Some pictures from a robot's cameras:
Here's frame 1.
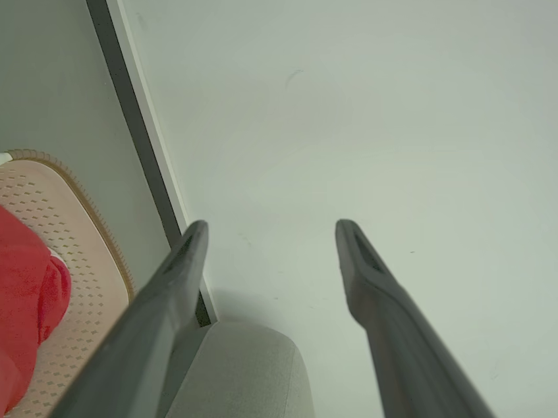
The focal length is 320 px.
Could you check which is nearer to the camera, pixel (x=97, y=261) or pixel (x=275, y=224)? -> pixel (x=97, y=261)
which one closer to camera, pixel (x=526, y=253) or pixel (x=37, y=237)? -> pixel (x=37, y=237)
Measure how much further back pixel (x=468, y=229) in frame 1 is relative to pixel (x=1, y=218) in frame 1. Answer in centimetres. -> 29.3cm
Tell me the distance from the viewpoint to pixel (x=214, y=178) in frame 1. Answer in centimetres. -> 67.3cm
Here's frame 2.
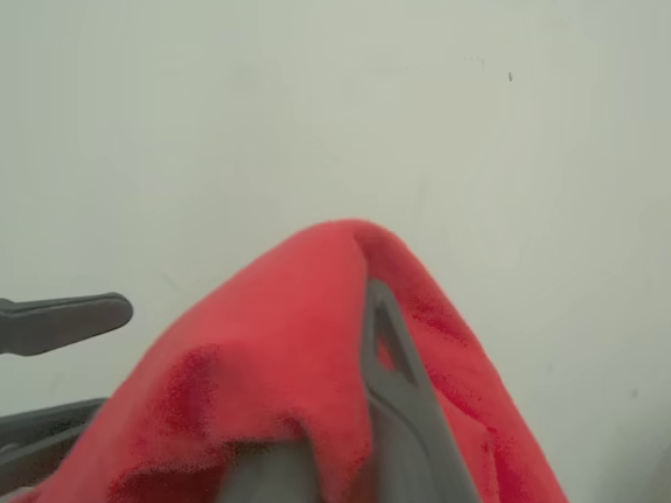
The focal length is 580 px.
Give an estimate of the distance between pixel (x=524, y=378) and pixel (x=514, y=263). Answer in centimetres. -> 13.1cm
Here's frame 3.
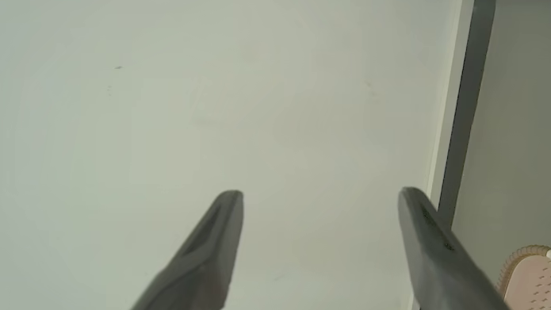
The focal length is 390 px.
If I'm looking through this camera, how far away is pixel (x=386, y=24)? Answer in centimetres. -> 58.8cm
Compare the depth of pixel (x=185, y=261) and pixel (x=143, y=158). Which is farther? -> pixel (x=143, y=158)
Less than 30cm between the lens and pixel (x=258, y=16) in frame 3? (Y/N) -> N
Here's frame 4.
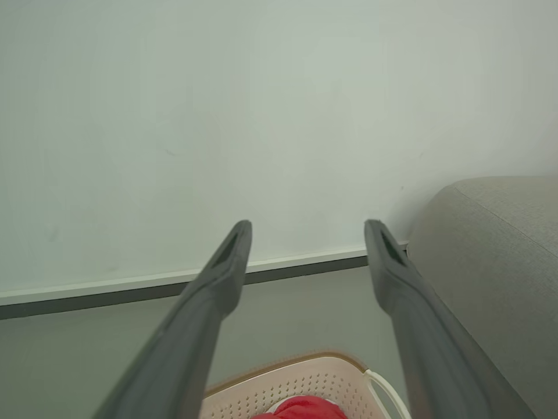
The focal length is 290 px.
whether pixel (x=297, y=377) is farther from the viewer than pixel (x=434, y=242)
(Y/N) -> N
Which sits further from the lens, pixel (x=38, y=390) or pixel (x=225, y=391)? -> pixel (x=38, y=390)
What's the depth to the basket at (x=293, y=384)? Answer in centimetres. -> 41.2cm
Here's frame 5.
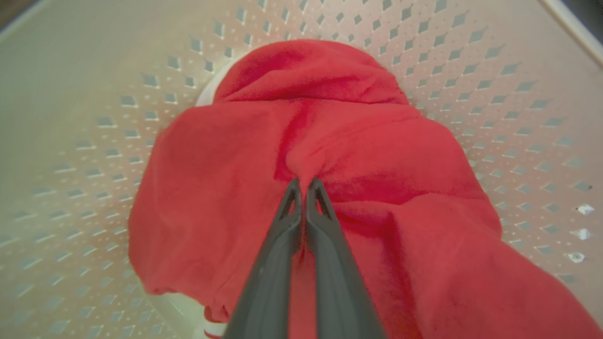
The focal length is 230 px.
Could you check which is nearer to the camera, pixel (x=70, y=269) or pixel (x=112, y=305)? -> pixel (x=70, y=269)
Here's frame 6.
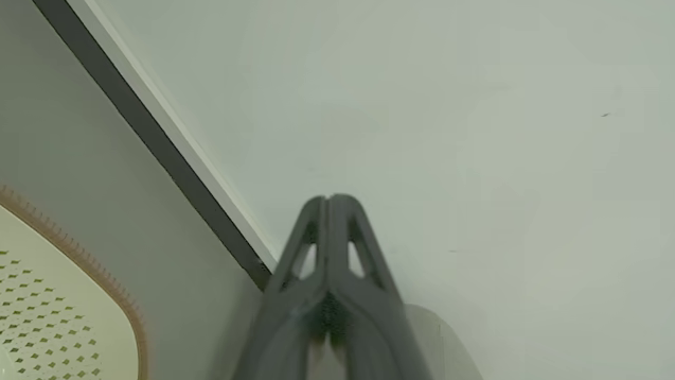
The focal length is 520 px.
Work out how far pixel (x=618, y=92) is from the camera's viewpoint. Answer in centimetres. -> 57.9cm
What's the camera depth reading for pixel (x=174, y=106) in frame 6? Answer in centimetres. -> 63.5cm
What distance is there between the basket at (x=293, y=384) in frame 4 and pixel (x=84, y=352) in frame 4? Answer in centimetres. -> 38.1cm
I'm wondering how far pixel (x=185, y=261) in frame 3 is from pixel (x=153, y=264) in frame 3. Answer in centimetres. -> 60.6cm
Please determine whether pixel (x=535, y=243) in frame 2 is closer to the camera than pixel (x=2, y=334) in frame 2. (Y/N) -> N
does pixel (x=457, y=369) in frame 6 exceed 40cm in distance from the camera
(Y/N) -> Y
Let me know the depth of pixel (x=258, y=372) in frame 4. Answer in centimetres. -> 38.1cm
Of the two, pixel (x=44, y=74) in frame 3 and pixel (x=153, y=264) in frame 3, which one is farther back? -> pixel (x=153, y=264) in frame 3
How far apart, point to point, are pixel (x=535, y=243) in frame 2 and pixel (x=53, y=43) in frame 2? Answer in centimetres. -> 54.9cm
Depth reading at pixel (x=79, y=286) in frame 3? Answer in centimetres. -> 64.4cm
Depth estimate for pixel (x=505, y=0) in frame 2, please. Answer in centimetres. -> 50.5cm
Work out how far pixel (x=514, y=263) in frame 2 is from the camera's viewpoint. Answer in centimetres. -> 56.6cm
